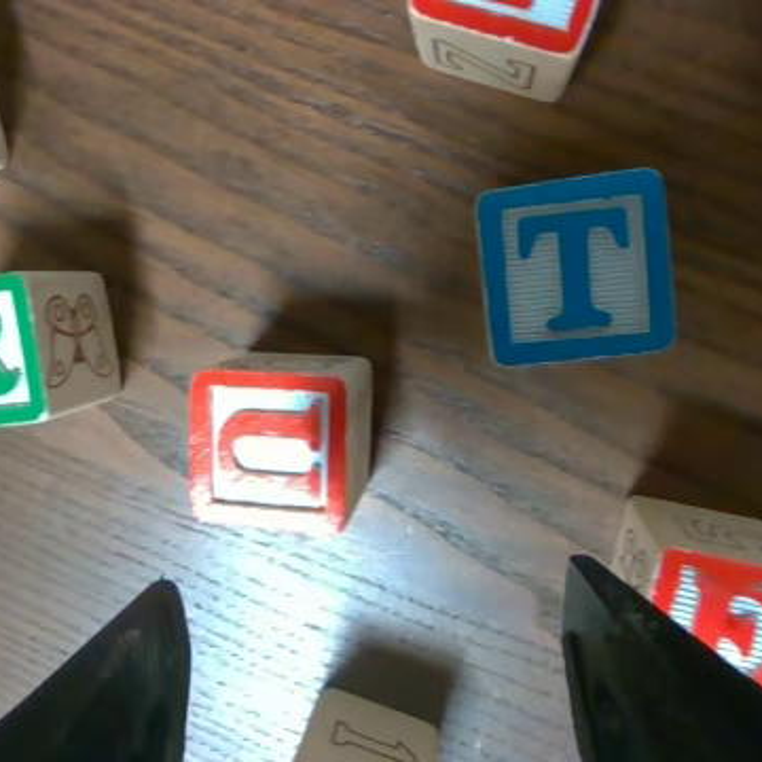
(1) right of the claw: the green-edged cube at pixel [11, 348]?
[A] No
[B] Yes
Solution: [A]
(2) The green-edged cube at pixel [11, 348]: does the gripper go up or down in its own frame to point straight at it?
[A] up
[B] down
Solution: [A]
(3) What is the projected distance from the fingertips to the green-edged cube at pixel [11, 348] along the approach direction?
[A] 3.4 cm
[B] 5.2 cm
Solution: [B]
